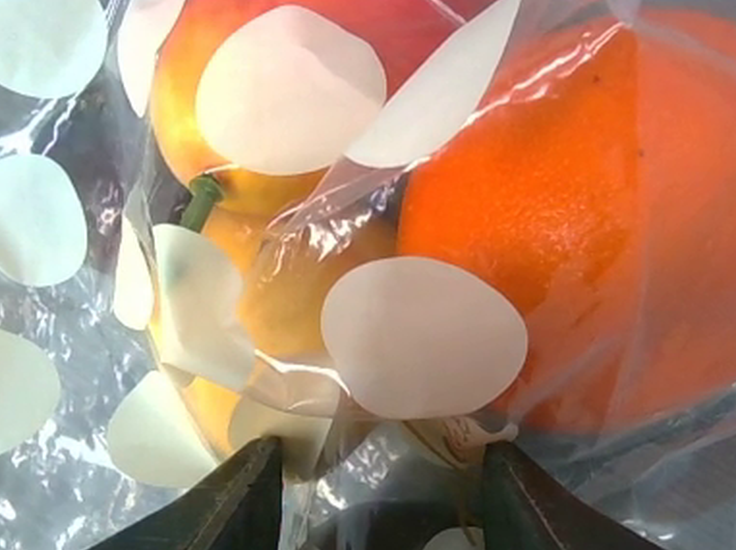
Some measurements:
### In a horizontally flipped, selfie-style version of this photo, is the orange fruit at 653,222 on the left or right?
Left

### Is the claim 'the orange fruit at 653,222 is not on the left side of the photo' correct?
Yes

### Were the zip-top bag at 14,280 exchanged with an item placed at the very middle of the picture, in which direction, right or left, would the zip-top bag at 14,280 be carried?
Right

